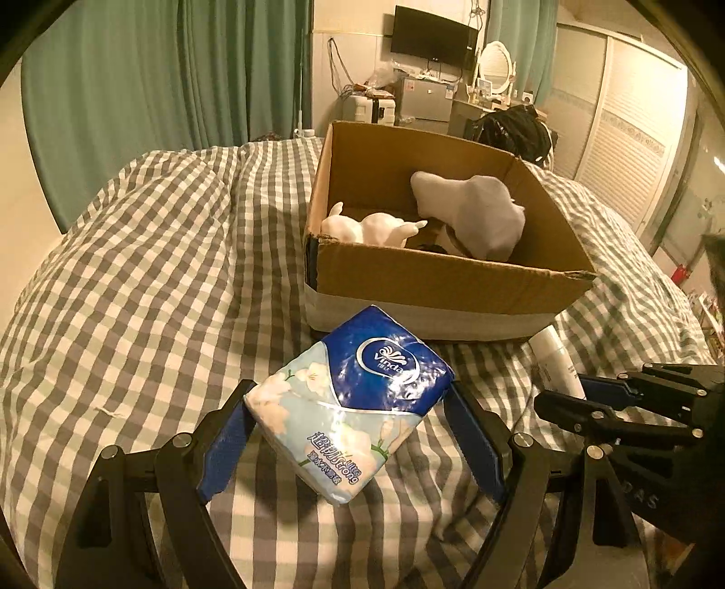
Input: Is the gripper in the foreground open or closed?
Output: The gripper is partly open, with its jaws held apart by the pack of tissues between them.
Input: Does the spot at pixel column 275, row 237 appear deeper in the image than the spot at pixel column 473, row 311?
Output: Yes
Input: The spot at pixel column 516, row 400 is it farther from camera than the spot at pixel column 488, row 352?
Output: No
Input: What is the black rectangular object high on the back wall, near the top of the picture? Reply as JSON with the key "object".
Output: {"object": "television"}
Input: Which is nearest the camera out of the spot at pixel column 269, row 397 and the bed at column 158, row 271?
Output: The spot at pixel column 269, row 397
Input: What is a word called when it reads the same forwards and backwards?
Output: It is called a palindrome.
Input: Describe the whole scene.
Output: A gripper holds a blue and floral pack of Vinda tissues above a bed with a checkered cover. Behind the pack, an open cardboard box holds some white objects, and another gripper is at the right near a white cylinder. The room in the background has green curtains, a mirror and a white wardrobe.
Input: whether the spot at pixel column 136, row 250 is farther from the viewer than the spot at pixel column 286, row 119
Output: No
